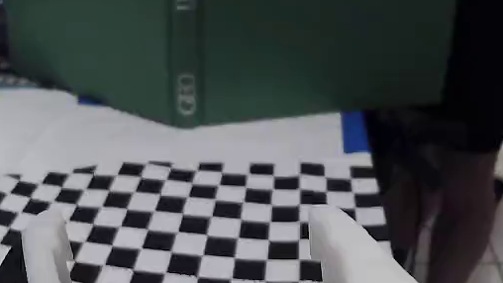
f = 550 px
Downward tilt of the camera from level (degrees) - 29°
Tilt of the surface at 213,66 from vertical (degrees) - 2°
